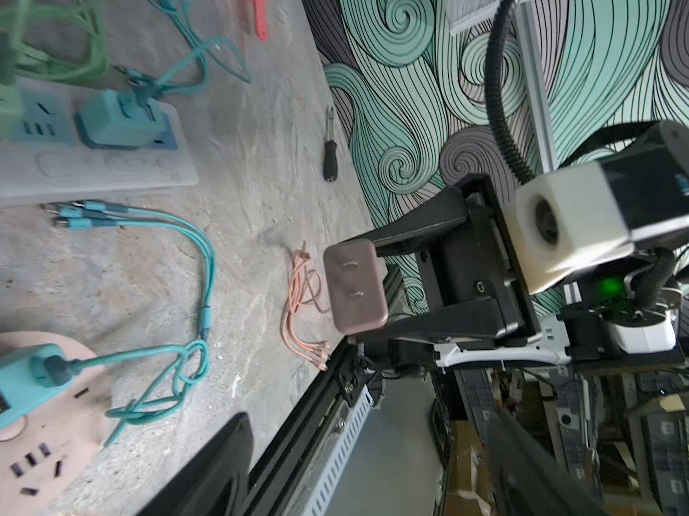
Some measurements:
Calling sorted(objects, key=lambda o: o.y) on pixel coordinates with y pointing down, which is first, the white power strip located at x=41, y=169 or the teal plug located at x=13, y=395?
the white power strip
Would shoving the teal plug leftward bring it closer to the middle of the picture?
no
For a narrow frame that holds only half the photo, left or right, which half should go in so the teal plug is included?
left
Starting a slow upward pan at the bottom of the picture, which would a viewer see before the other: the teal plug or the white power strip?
the teal plug
